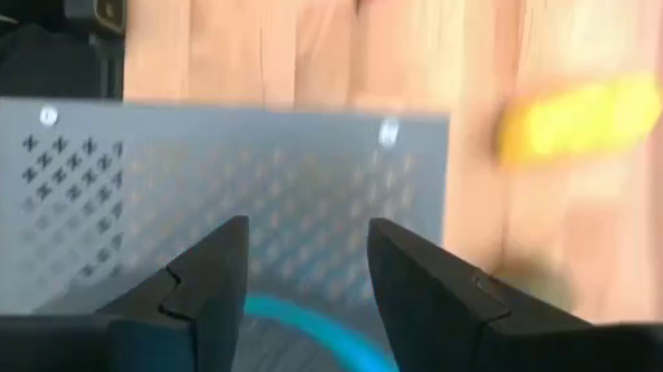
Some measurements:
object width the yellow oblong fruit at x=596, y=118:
5cm
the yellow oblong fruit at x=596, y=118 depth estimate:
30cm
